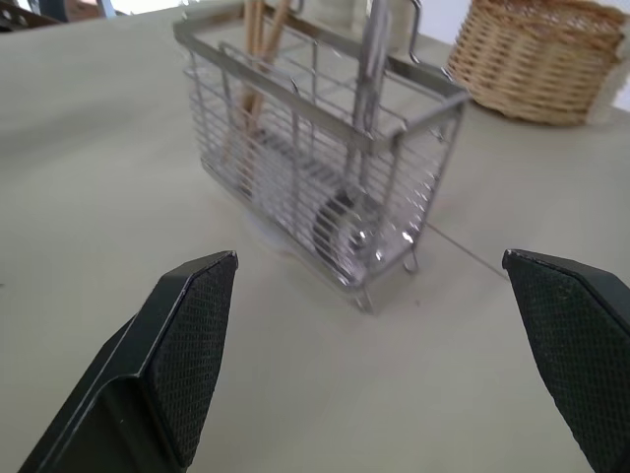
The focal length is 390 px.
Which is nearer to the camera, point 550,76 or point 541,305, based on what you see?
point 541,305

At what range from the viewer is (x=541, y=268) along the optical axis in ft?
0.279

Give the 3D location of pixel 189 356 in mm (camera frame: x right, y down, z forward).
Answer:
(-22, 22, 70)

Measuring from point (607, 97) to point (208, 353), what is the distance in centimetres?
61.0

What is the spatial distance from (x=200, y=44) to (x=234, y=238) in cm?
14.2

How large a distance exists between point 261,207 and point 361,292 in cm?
10.8

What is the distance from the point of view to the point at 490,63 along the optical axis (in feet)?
1.512

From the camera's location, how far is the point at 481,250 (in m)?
0.312

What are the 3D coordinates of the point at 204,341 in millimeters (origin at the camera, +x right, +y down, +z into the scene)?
(-21, 21, 78)

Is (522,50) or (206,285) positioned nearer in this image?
(206,285)

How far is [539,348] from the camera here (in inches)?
3.37

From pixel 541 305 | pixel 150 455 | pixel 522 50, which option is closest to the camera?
pixel 150 455

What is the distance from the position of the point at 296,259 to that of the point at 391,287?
0.073m

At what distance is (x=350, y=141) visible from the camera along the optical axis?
0.619ft

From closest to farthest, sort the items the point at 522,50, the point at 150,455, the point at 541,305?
the point at 150,455 < the point at 541,305 < the point at 522,50

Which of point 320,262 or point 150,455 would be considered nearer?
point 150,455

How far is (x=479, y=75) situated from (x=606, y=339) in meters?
0.490

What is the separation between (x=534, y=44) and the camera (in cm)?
43.2

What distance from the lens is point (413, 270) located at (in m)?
0.294

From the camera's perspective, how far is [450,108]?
0.214m

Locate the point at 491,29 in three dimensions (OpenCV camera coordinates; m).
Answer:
(0.220, -0.252, 0.467)

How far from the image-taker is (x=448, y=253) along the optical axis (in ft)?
1.011

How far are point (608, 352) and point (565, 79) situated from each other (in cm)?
50.5
